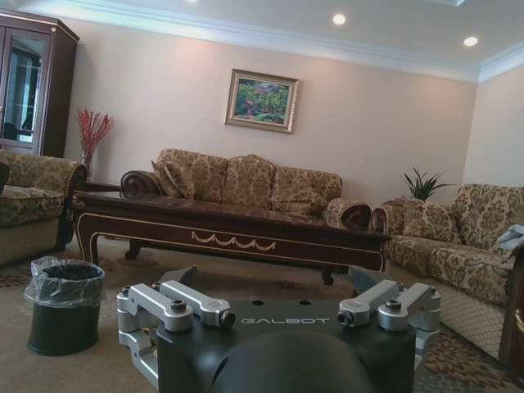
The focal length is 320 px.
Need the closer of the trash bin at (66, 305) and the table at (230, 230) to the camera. trash bin
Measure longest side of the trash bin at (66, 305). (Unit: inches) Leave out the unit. 13.5
